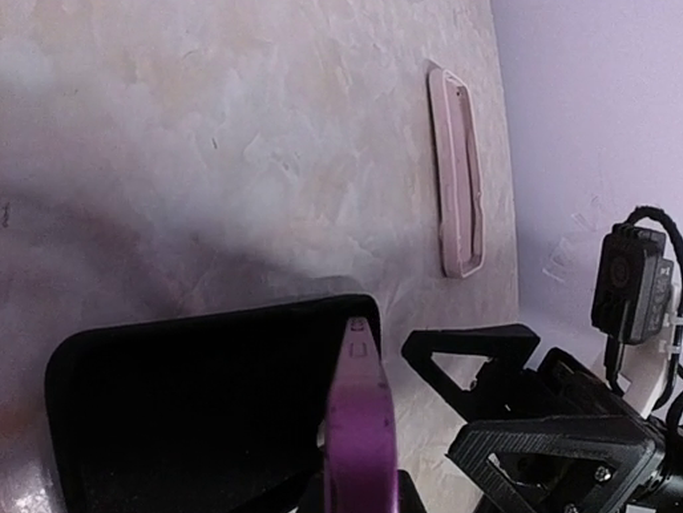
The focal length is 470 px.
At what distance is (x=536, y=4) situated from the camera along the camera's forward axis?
563 millimetres

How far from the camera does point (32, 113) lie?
0.307 feet

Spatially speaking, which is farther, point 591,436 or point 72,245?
point 591,436

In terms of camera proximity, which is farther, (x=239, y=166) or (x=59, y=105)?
(x=239, y=166)

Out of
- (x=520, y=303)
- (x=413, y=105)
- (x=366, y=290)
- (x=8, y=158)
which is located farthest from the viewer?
(x=520, y=303)

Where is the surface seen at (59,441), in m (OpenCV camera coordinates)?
(-0.070, 0.045, 0.095)

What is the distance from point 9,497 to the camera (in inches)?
3.25

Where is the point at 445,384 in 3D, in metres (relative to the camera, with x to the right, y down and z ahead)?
(0.056, 0.070, 0.245)

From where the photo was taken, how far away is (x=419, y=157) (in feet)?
0.96

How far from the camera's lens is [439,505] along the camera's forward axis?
318 mm

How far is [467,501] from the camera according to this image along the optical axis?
14.98 inches

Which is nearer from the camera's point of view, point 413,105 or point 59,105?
point 59,105

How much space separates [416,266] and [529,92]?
441mm

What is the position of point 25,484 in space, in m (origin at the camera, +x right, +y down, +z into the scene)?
(-0.077, 0.055, 0.087)

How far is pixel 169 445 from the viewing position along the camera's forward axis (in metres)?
0.12

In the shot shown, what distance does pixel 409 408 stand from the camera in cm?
27.3

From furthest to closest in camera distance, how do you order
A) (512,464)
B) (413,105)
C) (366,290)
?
(413,105)
(366,290)
(512,464)

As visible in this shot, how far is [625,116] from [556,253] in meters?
0.21

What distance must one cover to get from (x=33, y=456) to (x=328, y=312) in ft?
0.41

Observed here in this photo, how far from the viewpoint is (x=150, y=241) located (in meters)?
0.13

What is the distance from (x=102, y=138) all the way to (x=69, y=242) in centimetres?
2.9

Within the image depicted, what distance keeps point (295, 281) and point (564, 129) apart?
0.54 metres

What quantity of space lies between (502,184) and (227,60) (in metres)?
0.41
